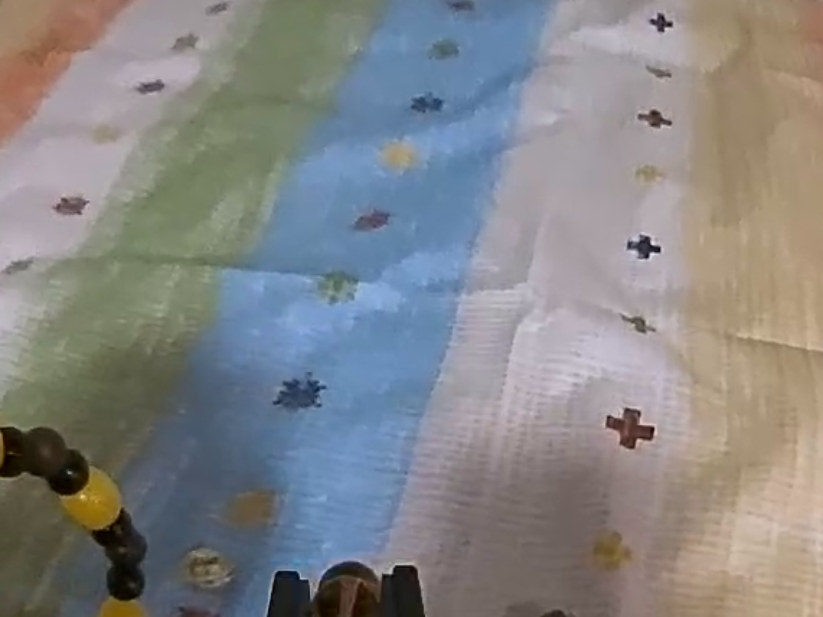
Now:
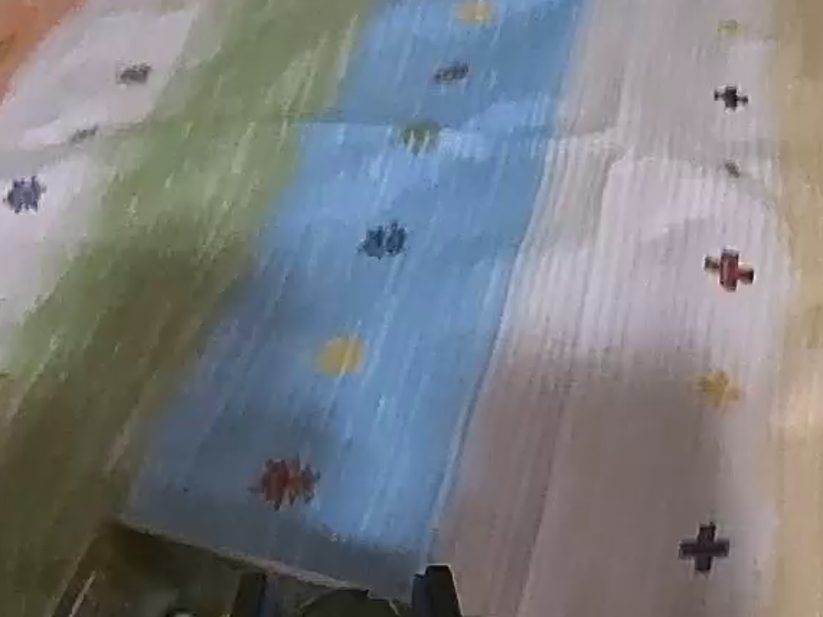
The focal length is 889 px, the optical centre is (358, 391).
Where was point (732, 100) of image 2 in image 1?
[645, 249]
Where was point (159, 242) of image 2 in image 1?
[84, 385]
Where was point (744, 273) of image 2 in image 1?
[644, 430]
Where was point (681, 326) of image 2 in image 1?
[579, 484]
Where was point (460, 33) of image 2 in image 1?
[384, 177]
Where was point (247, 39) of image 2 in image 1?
[178, 176]
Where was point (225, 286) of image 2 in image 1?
[145, 434]
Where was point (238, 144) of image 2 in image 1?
[163, 287]
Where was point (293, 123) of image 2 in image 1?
[217, 267]
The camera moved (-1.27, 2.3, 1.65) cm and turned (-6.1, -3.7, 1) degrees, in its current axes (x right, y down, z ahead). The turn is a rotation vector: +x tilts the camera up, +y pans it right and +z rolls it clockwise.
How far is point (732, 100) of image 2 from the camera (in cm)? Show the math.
Same point in image 1: (645, 249)
Lens distortion: too large to triangulate
Estimated depth ≈ 36.9 cm
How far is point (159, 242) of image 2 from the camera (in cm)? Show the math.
Same point in image 1: (84, 385)
Lens distortion: too large to triangulate
Estimated depth ≈ 38.6 cm
